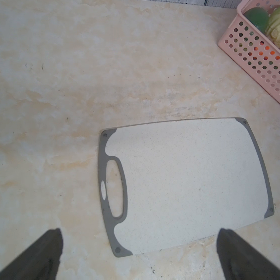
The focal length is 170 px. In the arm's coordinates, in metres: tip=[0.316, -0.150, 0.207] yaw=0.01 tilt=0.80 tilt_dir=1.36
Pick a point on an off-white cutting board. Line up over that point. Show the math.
Off-white cutting board: at (187, 183)
Going straight down, the gripper lands at: (106, 205)
Gap right in the picture ≈ 0.146 m
Gap up in the picture ≈ 0.034 m
Picture right, in the arm's axes = (cos(yaw), sin(yaw)) = (cos(0.01), sin(0.01)) = (1.000, 0.010)
Picture up, in the arm's axes = (-sin(yaw), cos(yaw)) = (-0.010, 1.000)
Move = gap right * picture right + gap up * picture up = 0.146 * (1.000, 0.010) + 0.034 * (-0.010, 1.000) = (0.146, 0.035) m
Target = tip + move = (0.316, -0.150) + (0.146, 0.035) = (0.462, -0.115) m
Distance to move = sqrt(0.146^2 + 0.035^2) = 0.150 m
Lined up before moving (within 0.02 m)? 0.150 >= 0.02, so no
